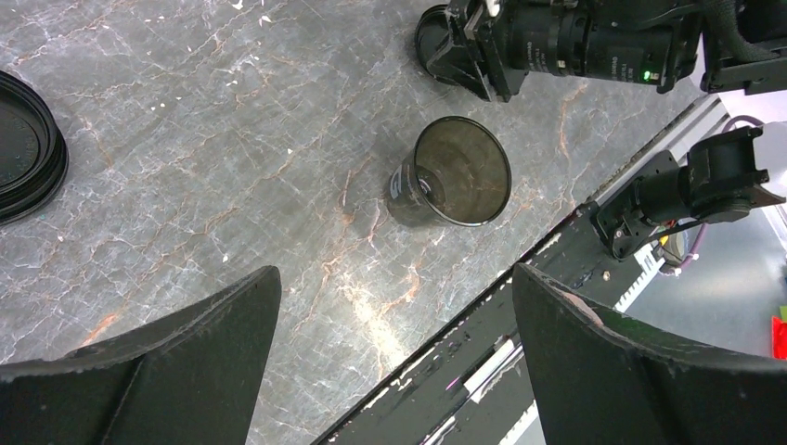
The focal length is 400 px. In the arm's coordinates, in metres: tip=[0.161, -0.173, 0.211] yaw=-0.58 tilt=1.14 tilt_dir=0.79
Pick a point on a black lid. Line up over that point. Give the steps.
Black lid: at (33, 152)
Going straight down, the gripper lands at: (300, 296)
Offset right in the image ≈ -0.173 m
Offset up in the image ≈ 0.084 m
Image right, in the arm's axes = (cos(yaw), sin(yaw)) = (cos(-0.58), sin(-0.58)) = (0.836, -0.548)
Image up, in the arm's axes = (-sin(yaw), cos(yaw)) = (0.548, 0.836)
Move = offset right × image right + offset up × image up = -0.173 × (0.836, -0.548) + 0.084 × (0.548, 0.836) = (-0.099, 0.165) m
New position = tip + move = (0.161, -0.173) + (-0.099, 0.165) = (0.062, -0.008) m
Length of the move = √((-0.099)² + 0.165²) = 0.192 m
Lined up before the move (within 0.02 m)? 0.192 ≥ 0.02, so no
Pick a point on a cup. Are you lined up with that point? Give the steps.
Cup: at (449, 184)
Going straight down, the gripper lands at: (300, 296)
Offset right in the image ≈ 0.136 m
Offset up in the image ≈ 0.108 m
Image right, in the arm's axes = (cos(yaw), sin(yaw)) = (cos(-0.58), sin(-0.58)) = (0.836, -0.548)
Image up, in the arm's axes = (-sin(yaw), cos(yaw)) = (0.548, 0.836)
Move = offset right × image right + offset up × image up = 0.136 × (0.836, -0.548) + 0.108 × (0.548, 0.836) = (0.173, 0.016) m
New position = tip + move = (0.161, -0.173) + (0.173, 0.016) = (0.334, -0.157) m
Length of the move = √(0.173² + 0.016²) = 0.174 m
Lined up (within 0.02 m)? 0.174 ≥ 0.02, so no
